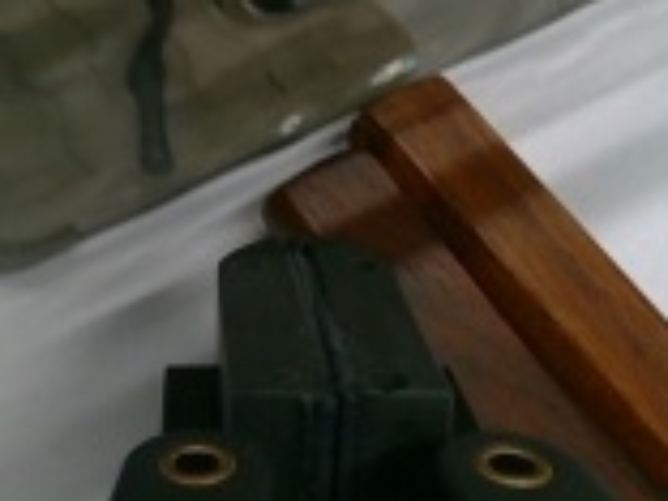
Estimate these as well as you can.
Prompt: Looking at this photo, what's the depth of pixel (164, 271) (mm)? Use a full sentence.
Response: Pixel (164, 271) sits 120mm from the camera.

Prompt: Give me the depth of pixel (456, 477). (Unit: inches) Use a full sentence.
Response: Relative to the camera, pixel (456, 477) sits at a depth of 2.7in.

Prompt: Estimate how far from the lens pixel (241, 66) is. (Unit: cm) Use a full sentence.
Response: The z-distance from the camera to pixel (241, 66) is 10.5cm.

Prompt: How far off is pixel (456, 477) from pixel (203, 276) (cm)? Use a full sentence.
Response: In the real scene, pixel (203, 276) and pixel (456, 477) are separated by 5.9cm, point to point.

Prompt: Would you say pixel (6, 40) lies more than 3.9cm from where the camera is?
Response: yes

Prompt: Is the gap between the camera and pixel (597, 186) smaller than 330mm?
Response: yes

